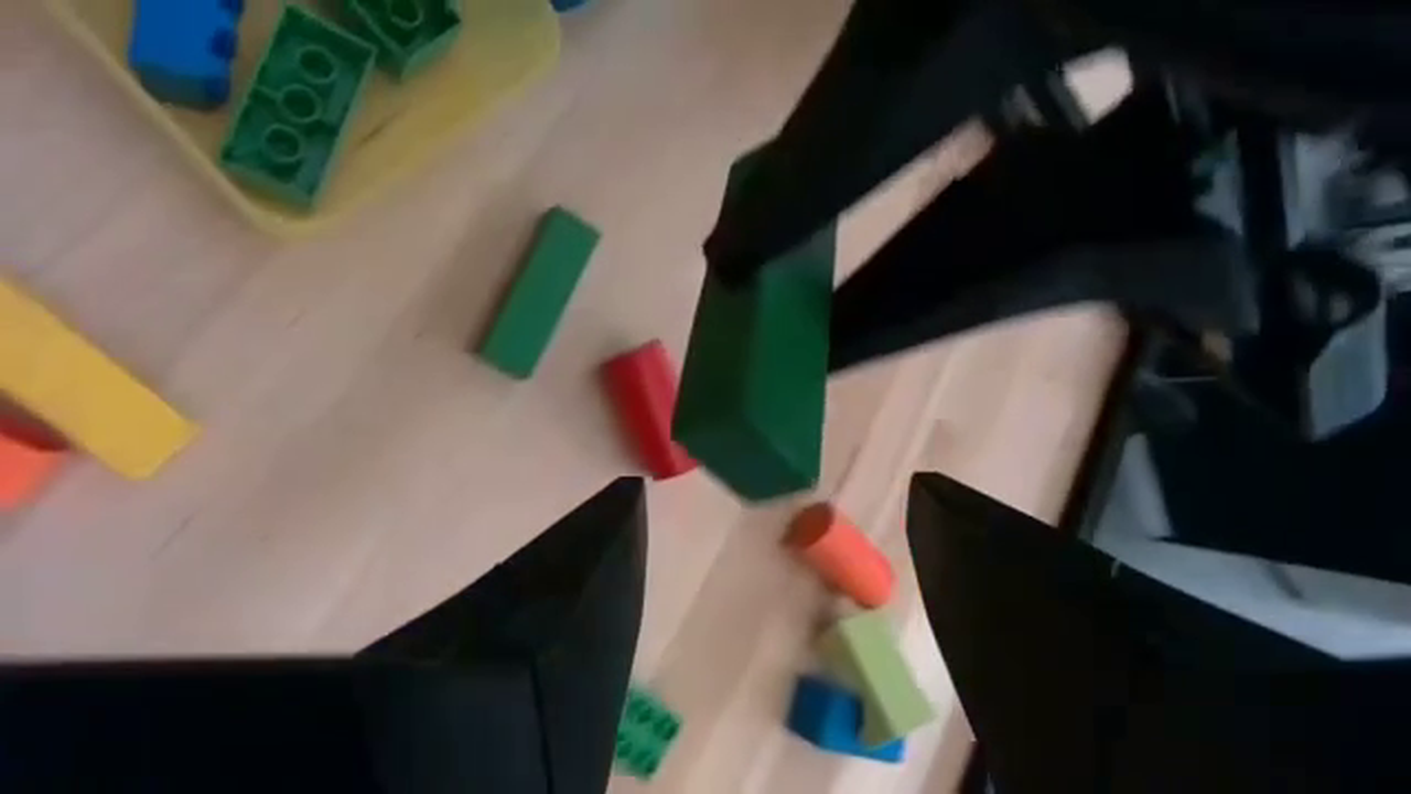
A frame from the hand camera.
If the yellow arched block at column 60, row 378 and the orange bar at column 825, row 539 swapped places, would the yellow arched block at column 60, row 378 look bigger to the camera afterward?
A: no B: yes
A

From the viewpoint of someone standing in front of the camera but facing away from the lens, on which side, left or right, does the green block at column 565, row 239 sit relative to the yellow arched block at column 60, row 378?
A: left B: right
B

With a dark bar growing down from the image's top, would the orange bar at column 825, row 539 stay uncovered longer than the yellow arched block at column 60, row 378?
A: no B: yes
B

If the yellow arched block at column 60, row 378 were moved to exactly where the orange bar at column 825, row 539 is, would it look bigger in the photo?
A: no B: yes
A

If you reflected this image in a mirror held along its side edge, would the reflection show the green block at column 565, row 239 to the left or right of the orange bar at column 825, row 539?
A: left B: right
B

Say the yellow arched block at column 60, row 378 is blown leftward. Does it drift toward the middle or the edge of the image?
A: the edge B: the middle
A

